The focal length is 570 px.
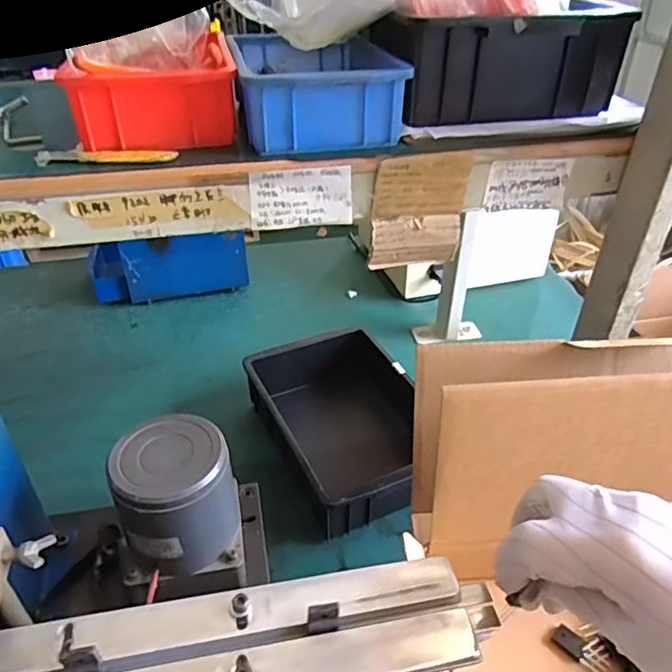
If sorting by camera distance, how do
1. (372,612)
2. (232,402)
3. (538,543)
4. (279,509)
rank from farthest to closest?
(232,402)
(279,509)
(372,612)
(538,543)

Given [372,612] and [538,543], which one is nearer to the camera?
[538,543]

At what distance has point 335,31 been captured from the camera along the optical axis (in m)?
0.497

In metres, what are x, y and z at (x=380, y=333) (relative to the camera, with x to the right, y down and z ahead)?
(0.081, -0.005, 1.043)

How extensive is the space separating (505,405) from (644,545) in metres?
0.152

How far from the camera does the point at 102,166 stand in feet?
1.443

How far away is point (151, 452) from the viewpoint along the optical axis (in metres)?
0.377

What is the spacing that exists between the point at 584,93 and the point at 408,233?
0.197 m

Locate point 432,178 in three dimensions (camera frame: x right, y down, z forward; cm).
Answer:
(8.2, -13.3, 48.3)

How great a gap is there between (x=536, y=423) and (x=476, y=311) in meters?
0.663

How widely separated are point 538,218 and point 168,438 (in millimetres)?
972

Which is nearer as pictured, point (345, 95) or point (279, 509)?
point (345, 95)

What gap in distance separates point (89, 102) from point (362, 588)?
1.283 ft

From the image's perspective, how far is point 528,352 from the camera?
45.2cm

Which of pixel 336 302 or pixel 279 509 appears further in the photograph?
pixel 336 302

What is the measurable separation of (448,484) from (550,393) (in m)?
0.097

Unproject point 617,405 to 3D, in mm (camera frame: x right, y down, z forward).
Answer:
(193, 48, 391)

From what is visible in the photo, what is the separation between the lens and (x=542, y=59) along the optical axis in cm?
48.1

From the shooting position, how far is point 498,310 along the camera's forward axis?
1.093 m

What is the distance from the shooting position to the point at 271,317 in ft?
3.545

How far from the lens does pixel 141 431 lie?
15.31 inches

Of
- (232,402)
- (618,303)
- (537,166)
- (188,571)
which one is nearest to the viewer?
(188,571)

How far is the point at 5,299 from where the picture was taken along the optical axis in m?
1.144
